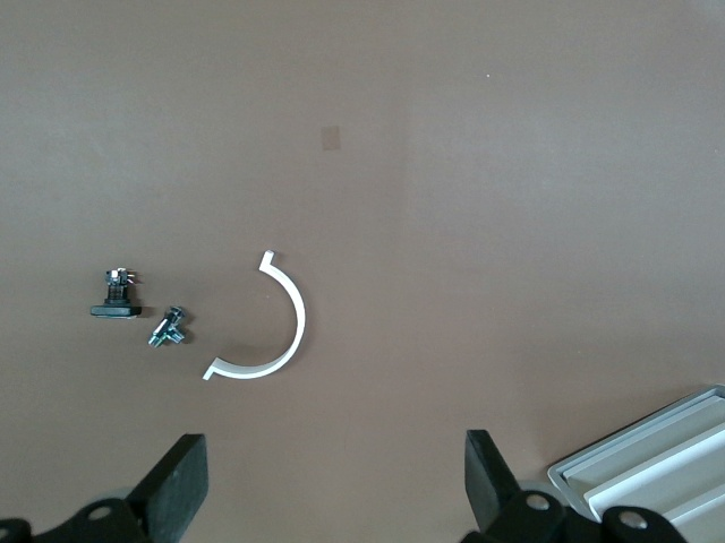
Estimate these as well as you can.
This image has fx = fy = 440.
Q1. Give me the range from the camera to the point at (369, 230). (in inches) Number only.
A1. 22.9

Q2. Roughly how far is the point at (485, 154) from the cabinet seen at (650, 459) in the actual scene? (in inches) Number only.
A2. 17.8

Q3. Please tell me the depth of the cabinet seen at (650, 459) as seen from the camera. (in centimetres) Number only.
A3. 56.4

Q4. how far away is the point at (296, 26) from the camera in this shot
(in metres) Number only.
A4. 0.537

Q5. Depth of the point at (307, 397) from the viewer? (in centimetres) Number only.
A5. 62.0

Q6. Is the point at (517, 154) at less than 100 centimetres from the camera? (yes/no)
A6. yes

